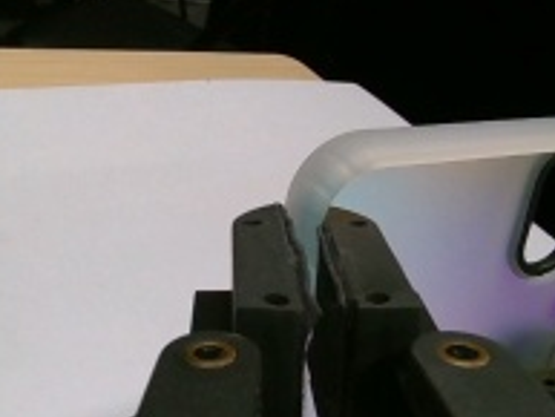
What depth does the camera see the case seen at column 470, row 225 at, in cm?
15.8 centimetres, roughly.
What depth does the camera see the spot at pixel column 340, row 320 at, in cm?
8.3 centimetres, roughly.
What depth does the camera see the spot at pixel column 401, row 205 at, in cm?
14.5 centimetres, roughly.
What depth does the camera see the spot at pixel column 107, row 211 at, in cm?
36.3 centimetres, roughly.
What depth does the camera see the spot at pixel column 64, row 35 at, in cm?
96.6 centimetres, roughly.
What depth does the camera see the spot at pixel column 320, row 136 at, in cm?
53.6 centimetres, roughly.
